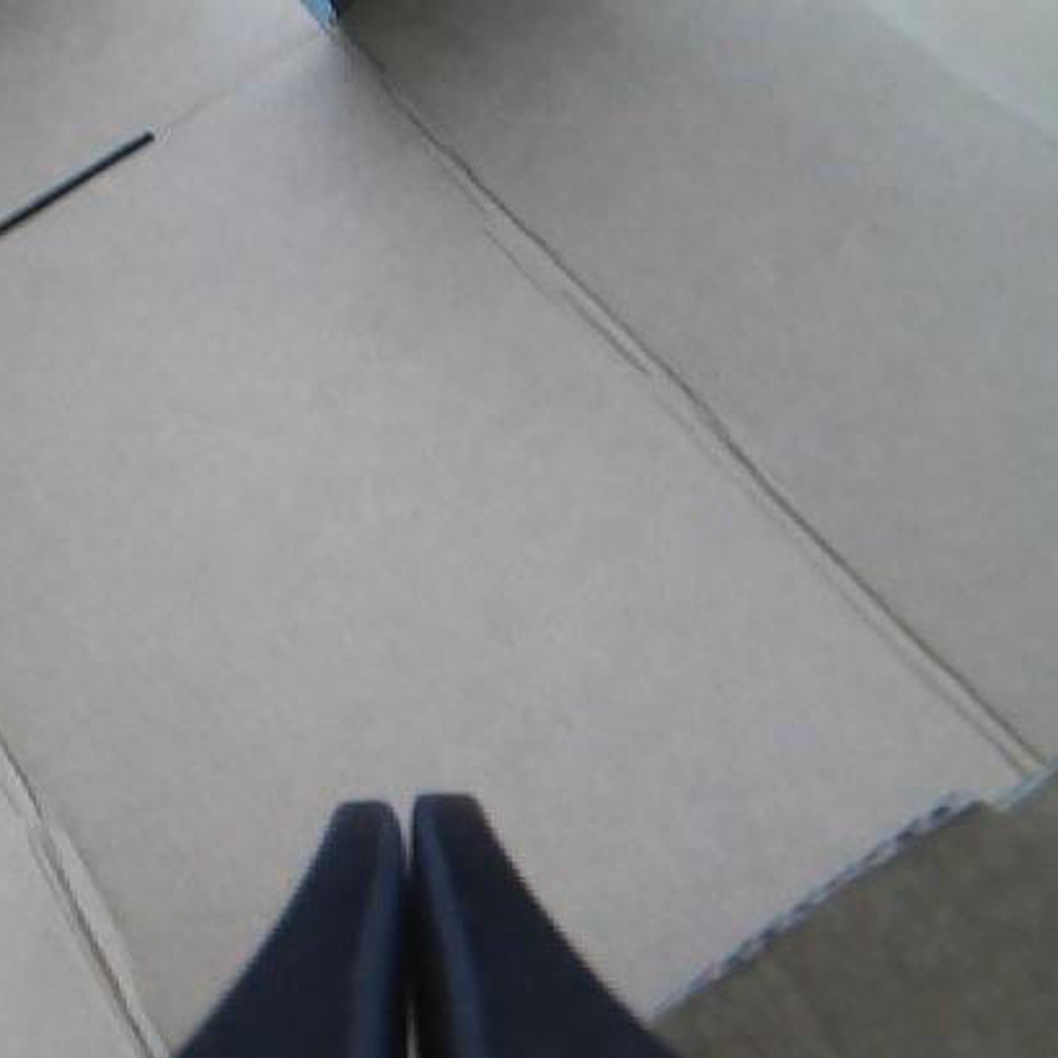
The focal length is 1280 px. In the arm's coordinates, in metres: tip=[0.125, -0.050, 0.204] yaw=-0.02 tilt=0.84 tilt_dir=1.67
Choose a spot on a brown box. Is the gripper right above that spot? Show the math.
Brown box: pixel (353, 466)
Where the gripper would land: (505, 1054)
Gap right in the image ≈ -0.028 m
Gap up in the image ≈ 0.132 m
Image right, in the arm's axes = (cos(yaw), sin(yaw)) = (cos(-0.02), sin(-0.02)) = (1.000, -0.020)
Image up, in the arm's axes = (-sin(yaw), cos(yaw)) = (0.020, 1.000)
Move = gap right · image right + gap up · image up = -0.028 · (1.000, -0.020) + 0.132 · (0.020, 1.000) = (-0.025, 0.133) m
New position = tip + move = (0.125, -0.050) + (-0.025, 0.133) = (0.100, 0.083) m
Distance to move = √((-0.025)² + 0.133²) = 0.135 m
Lined up (within 0.02 m)? 0.135 ≥ 0.02, so no
